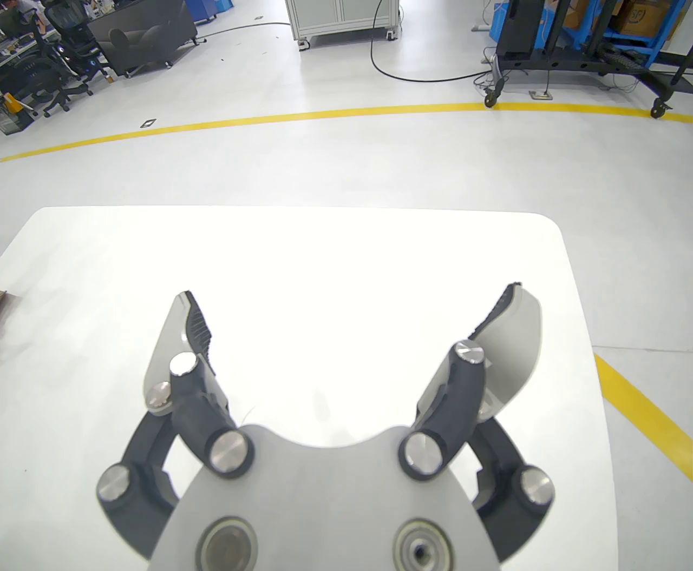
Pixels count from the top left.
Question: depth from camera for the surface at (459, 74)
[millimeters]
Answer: 1724 millimeters

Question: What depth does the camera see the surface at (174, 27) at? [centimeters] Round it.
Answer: 229 centimeters

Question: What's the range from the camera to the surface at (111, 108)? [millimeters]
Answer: 2211 millimeters

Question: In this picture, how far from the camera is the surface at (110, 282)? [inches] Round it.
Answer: 15 inches

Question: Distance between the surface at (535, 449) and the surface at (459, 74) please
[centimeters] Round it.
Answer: 230 centimeters

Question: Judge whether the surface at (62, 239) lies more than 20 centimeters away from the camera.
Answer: yes

